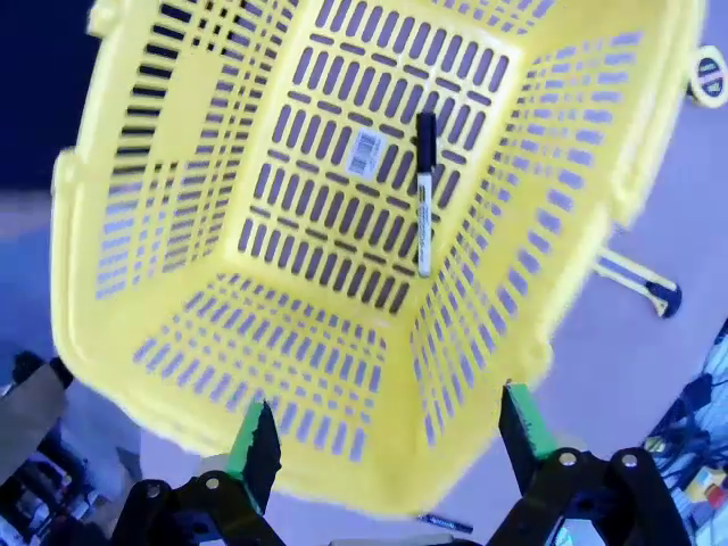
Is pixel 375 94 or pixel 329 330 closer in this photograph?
pixel 375 94

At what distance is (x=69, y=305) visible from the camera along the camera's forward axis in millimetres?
206

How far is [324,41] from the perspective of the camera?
30.3 centimetres

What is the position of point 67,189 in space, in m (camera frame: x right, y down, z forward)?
(-0.152, -0.045, 0.172)

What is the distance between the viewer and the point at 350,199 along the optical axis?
1.125 feet

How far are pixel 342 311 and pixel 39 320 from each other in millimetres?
2034

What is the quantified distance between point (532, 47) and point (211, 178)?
0.27 meters

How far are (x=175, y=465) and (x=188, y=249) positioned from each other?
36.5cm

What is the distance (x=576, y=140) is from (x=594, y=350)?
0.27m

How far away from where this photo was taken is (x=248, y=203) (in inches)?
14.04

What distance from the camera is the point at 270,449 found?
12.6 cm

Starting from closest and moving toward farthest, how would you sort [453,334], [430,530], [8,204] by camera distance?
[453,334], [8,204], [430,530]

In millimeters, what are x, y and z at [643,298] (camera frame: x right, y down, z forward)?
(280, 23, 344)

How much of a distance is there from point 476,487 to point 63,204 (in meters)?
0.50

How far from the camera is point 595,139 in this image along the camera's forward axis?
0.17 metres

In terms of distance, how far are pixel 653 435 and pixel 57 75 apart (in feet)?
2.99

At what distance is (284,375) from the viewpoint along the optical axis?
282 millimetres

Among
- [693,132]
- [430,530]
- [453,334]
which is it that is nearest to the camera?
[453,334]

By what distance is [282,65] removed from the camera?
30.8cm

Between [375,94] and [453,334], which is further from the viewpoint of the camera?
[375,94]

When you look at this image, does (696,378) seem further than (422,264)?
Yes

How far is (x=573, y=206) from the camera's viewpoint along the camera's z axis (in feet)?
0.56

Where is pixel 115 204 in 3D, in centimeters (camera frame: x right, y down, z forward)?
(-14.5, -4.2, 21.1)
